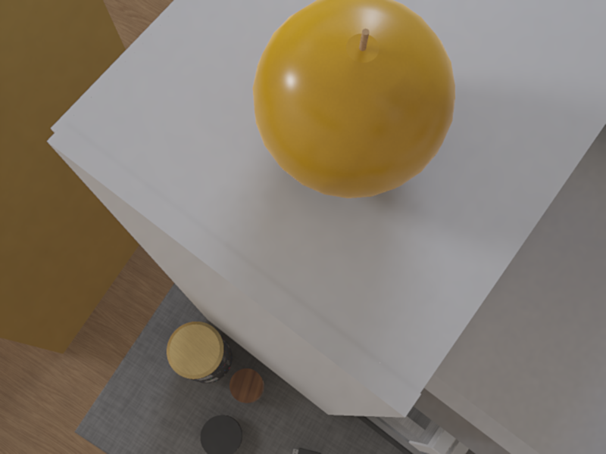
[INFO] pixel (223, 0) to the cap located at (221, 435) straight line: 24 in
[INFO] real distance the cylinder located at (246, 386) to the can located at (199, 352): 4 in
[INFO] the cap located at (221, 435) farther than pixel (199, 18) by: 19 in
